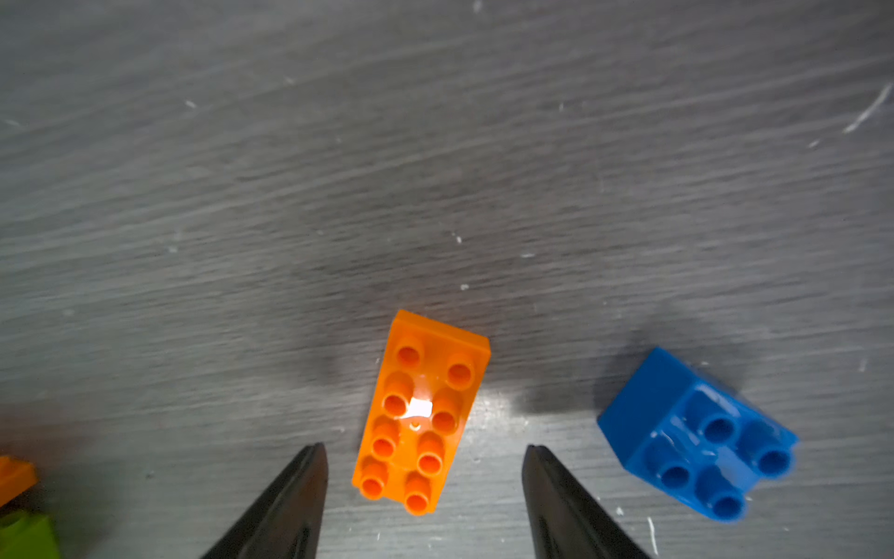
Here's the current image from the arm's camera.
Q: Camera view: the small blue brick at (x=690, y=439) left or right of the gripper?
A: right
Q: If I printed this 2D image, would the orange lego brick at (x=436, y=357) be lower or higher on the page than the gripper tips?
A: higher
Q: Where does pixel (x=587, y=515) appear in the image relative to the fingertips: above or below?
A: below
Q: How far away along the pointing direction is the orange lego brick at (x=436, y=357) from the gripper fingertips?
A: approximately 14 mm
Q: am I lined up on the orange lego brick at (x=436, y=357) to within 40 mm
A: yes
